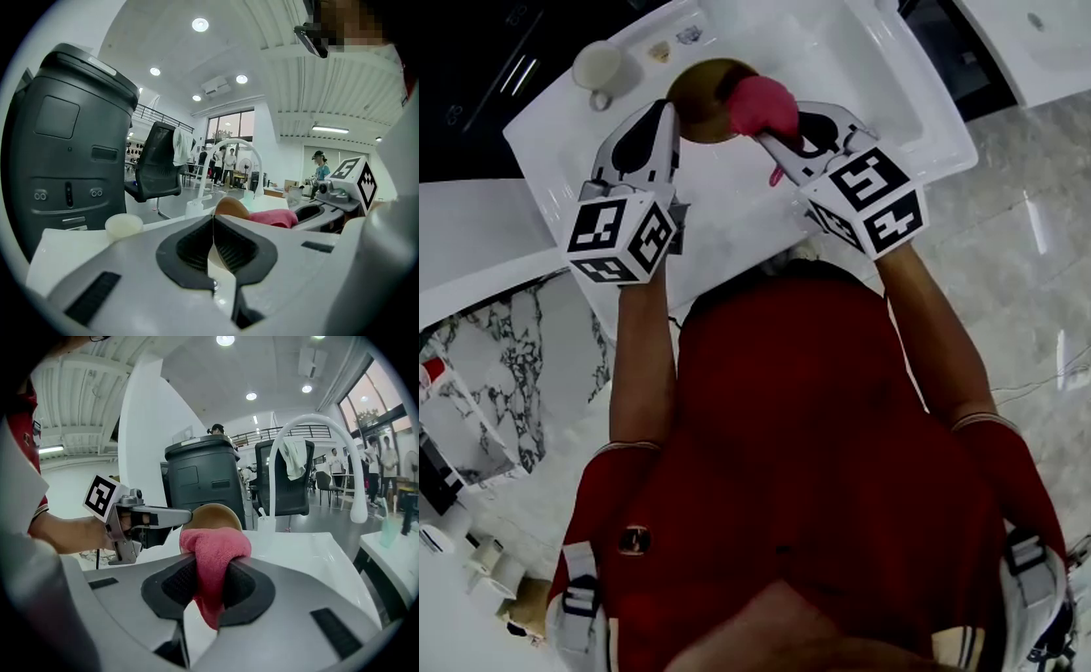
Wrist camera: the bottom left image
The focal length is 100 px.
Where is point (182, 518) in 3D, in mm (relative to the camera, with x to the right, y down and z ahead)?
(-52, 27, 172)

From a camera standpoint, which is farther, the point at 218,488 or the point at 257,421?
the point at 257,421

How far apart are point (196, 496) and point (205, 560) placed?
612mm

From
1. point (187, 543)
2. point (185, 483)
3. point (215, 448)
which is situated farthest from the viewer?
point (185, 483)

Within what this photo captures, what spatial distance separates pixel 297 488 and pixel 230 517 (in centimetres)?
85.2

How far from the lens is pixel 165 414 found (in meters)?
1.609

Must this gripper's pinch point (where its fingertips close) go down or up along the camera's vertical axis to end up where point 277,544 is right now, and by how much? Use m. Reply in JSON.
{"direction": "down", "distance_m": 0.086}

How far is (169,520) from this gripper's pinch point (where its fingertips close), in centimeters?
8.4

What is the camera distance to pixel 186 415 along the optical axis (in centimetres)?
216.7

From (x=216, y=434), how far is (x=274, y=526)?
0.588m

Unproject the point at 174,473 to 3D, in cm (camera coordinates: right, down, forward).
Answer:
(-26.9, -21.0, 68.4)

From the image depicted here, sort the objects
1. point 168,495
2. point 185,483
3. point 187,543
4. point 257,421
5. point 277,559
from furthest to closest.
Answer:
1. point 257,421
2. point 168,495
3. point 185,483
4. point 277,559
5. point 187,543

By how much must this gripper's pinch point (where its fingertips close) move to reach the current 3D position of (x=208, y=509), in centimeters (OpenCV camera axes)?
(0.1, -4.1, 8.4)

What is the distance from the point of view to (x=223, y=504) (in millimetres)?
662

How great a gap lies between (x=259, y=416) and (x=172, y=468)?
6.022 m

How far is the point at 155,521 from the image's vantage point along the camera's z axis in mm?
146

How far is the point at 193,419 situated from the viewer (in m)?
2.447

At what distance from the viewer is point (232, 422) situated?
4.361 meters

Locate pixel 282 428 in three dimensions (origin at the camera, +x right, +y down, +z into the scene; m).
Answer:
(0.156, -0.161, 0.155)

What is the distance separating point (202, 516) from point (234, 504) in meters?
0.501

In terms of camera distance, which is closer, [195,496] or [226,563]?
[226,563]

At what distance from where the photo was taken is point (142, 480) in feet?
1.744

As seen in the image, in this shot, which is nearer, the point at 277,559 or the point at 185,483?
the point at 277,559

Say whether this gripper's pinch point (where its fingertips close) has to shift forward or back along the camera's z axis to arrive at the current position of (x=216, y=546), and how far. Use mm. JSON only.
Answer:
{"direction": "back", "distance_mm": 22}

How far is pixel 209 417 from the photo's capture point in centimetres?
433.2

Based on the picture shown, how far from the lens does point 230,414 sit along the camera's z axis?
13.360ft

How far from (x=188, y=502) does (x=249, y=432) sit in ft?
18.828
